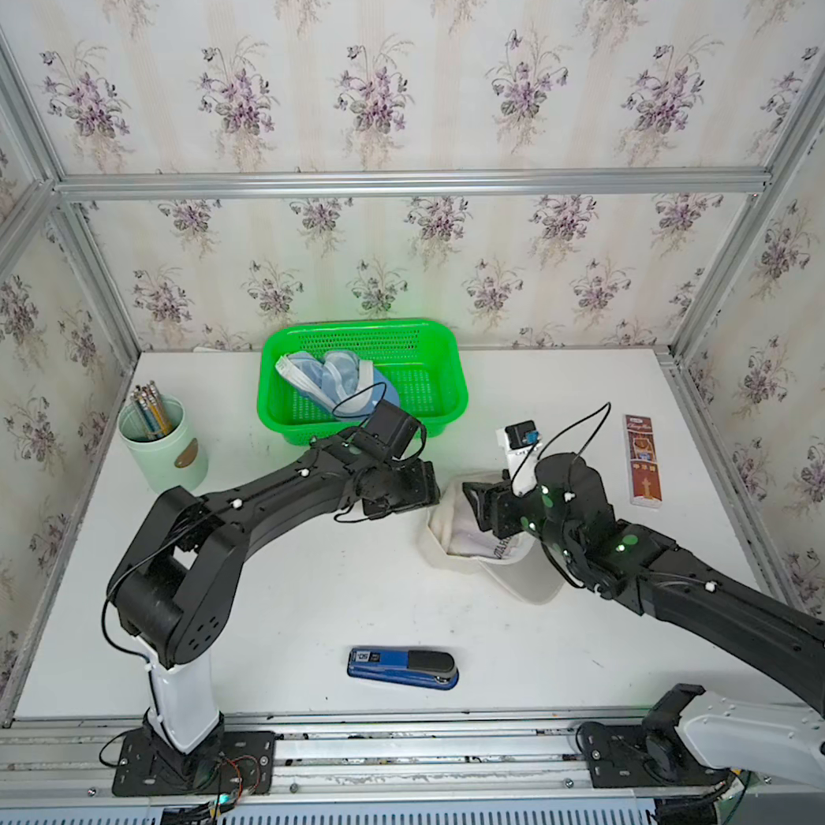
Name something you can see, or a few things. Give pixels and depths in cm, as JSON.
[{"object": "coloured pencils bundle", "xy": [153, 414], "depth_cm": 92.2}, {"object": "red bookmark strip", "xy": [643, 474], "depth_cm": 102.2}]
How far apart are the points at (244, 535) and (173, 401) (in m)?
0.52
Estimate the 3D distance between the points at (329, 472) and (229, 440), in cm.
51.9
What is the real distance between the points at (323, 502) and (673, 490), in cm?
69.8
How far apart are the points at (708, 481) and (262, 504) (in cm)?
84.6
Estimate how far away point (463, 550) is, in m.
0.90
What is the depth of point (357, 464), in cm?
65.6
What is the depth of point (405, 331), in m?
1.16
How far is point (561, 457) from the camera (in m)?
0.65
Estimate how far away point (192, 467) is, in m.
0.96
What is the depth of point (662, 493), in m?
1.00
